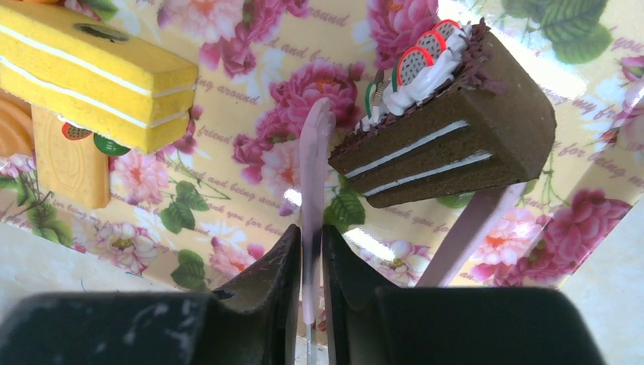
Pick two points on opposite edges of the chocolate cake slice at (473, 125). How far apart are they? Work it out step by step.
True span: about 6.1 cm
Edge pixels: (375, 207), (531, 78)
Span in the image = sqrt((531 - 375)^2 + (207 - 78)^2) = 202 px
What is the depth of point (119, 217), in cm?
18.2
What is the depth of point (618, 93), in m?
0.107
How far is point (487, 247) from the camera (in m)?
0.141
